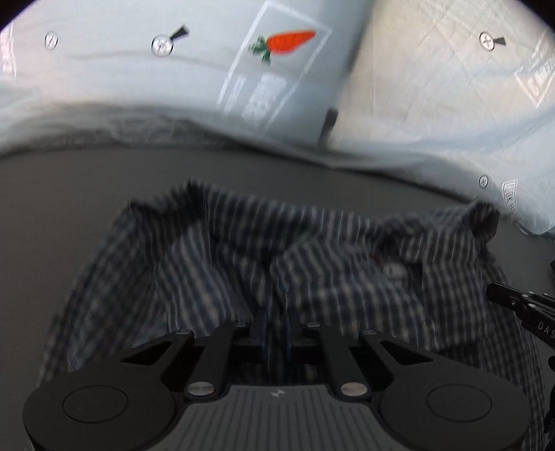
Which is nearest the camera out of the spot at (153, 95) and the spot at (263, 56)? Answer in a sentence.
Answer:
The spot at (263, 56) is closer.
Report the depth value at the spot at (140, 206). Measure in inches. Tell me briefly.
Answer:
Somewhere near 6.9 in.
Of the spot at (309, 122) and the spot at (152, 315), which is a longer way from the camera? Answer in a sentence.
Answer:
That's the spot at (309, 122).
